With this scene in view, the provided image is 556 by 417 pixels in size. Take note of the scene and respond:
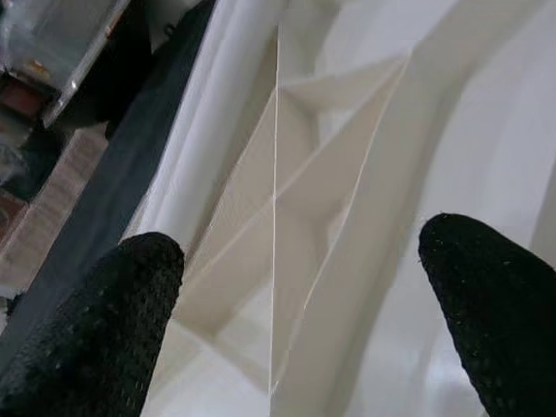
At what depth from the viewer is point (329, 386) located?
0.139 metres

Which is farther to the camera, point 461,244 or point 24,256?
point 24,256

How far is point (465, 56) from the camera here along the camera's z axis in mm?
163

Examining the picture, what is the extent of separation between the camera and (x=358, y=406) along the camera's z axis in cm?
13.2

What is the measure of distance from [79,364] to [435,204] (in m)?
0.125

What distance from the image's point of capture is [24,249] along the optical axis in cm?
83.9

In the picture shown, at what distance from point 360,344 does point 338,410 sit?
0.076ft

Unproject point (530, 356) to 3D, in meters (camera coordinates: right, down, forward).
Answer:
(0.041, 0.024, 0.064)

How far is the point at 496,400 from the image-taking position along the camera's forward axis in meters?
0.070

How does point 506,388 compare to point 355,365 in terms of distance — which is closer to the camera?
point 506,388

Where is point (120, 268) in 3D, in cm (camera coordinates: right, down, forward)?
(-3.1, 1.2, 7.8)

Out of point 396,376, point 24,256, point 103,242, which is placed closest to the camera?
point 396,376

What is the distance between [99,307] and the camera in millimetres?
68

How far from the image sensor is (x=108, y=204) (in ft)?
1.793

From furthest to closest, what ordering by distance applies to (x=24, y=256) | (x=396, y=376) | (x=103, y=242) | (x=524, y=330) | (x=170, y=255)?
(x=24, y=256) → (x=103, y=242) → (x=396, y=376) → (x=170, y=255) → (x=524, y=330)

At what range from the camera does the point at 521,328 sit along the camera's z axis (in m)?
0.067

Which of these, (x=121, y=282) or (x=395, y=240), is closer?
(x=121, y=282)

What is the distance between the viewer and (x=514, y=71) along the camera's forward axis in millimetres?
147

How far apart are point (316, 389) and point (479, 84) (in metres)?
0.131

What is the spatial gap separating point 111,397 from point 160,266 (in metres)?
0.029

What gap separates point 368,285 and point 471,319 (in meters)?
0.069

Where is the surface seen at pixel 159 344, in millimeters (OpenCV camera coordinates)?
(-26, 29, 85)
